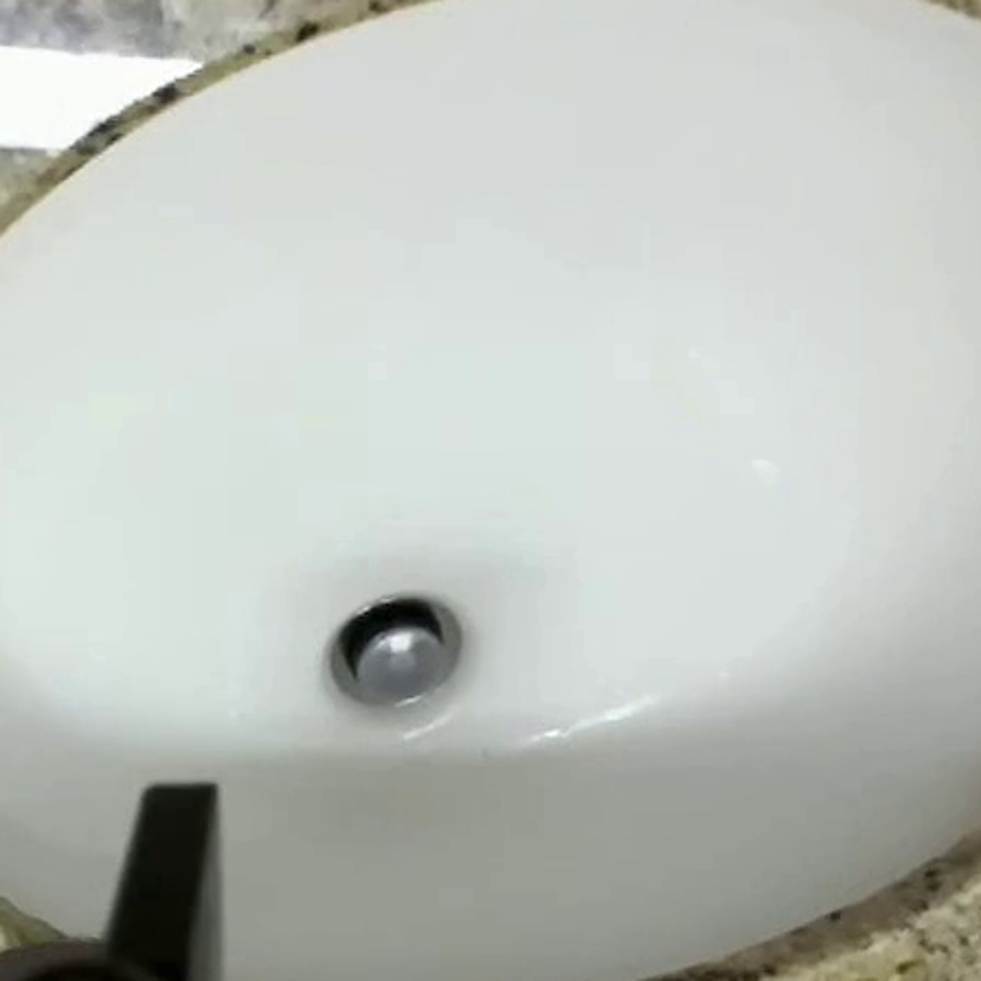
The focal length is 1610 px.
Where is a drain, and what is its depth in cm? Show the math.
Location: (393, 650)
Opposite edges: (330, 650), (459, 650)
Apparent size = 459 - 330 = 129 px
Real size: about 3.5 cm
Distance = focal length * real size / apparent size = 1610 * 3.5 / 129 = 43.7 cm
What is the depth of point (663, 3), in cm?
34.0
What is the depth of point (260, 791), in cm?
45.3
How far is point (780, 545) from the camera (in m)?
0.439
